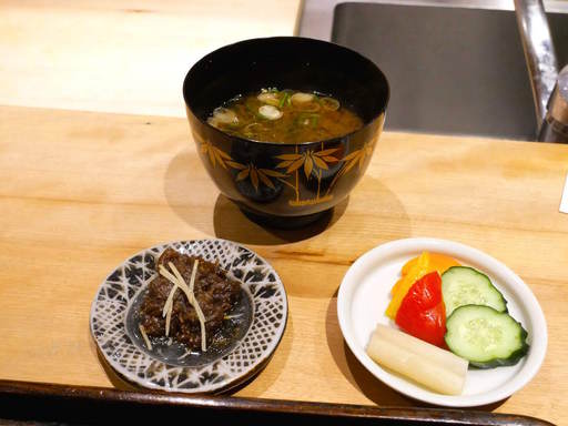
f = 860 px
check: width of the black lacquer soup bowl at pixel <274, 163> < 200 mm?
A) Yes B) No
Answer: A
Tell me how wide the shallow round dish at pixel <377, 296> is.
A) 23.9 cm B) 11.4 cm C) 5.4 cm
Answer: B
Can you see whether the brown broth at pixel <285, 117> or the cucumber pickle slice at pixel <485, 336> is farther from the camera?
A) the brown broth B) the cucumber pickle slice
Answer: A
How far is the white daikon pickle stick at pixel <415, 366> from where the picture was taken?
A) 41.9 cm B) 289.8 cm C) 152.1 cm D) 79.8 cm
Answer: A
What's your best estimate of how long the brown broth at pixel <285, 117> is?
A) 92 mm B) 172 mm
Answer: A
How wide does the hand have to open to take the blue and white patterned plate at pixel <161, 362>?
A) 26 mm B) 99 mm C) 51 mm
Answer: B
